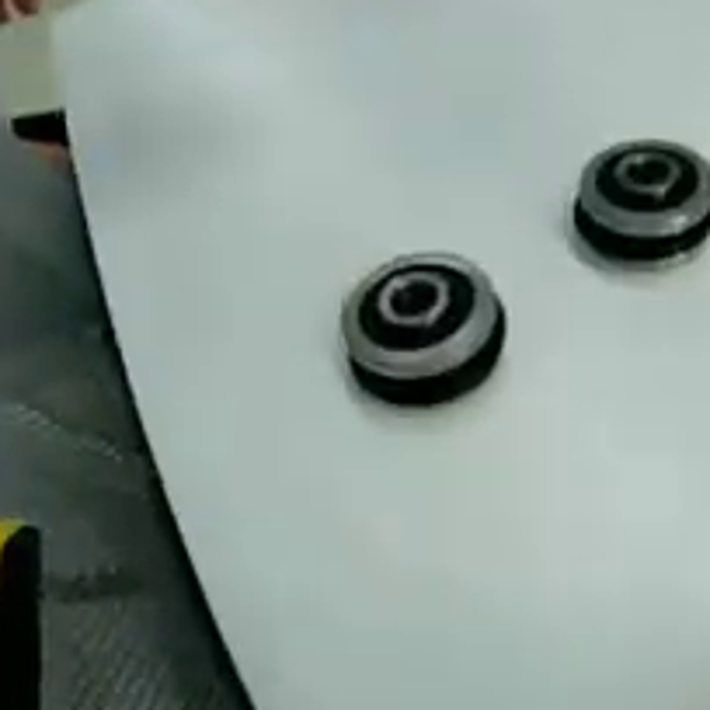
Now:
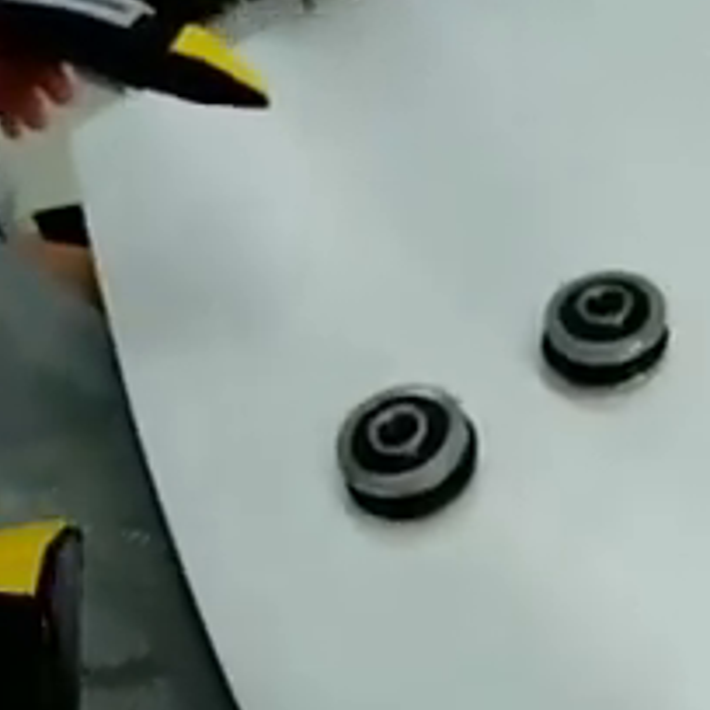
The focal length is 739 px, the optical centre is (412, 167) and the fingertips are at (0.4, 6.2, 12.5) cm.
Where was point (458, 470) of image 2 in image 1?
[482, 350]
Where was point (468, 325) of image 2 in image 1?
[487, 198]
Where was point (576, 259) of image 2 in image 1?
[605, 134]
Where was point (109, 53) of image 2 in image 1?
out of view
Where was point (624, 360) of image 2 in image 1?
[667, 234]
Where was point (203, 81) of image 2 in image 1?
out of view
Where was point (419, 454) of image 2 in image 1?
[438, 328]
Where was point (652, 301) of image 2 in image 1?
[700, 173]
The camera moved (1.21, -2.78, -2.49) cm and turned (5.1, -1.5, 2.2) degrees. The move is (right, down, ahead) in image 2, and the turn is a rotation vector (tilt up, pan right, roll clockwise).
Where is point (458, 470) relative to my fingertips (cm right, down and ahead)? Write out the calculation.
Same point in image 1: (482, 350)
Lens distortion: noticeable, but triangulation still works here
Without the rotation = (482, 350) rotated by (-5.1, 1.5, -2.2) degrees = (512, 419)
Shift in x = 512 - 458 = 54 px
Pixels from centre = 512 - 412 = 100 px
Depth = (focal length · move right - pixels from centre · move ahead) / shift = (739 · 1.21 - 100 · (-2.49)) / 54 = (894.19 - (-249)) / 54 = 1143.19 / 54 = 21.2 cm
Right of the camera ≈ 1.4 cm
Down from the camera ≈ 9.2 cm
From the fingertips = (right, down, depth) - fingertips = (1.4, 9.2, 21.2) - (0.4, 6.2, 12.5) = (1.0, 3.0, 8.7) cm
Between the fingers? no
